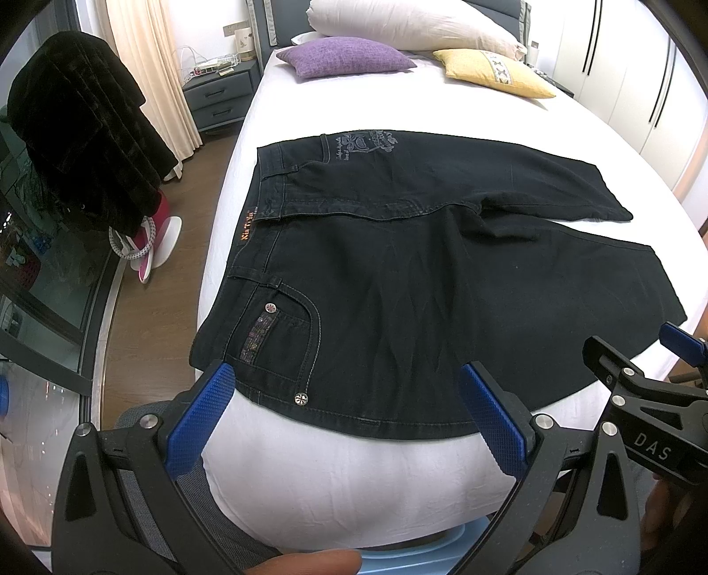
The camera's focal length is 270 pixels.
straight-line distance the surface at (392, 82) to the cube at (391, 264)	not in view
camera depth of the surface at (438, 237)	11.1 inches
the surface at (187, 255) → the surface at (304, 312) length	41.7 inches
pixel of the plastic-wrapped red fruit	no plastic-wrapped red fruit visible
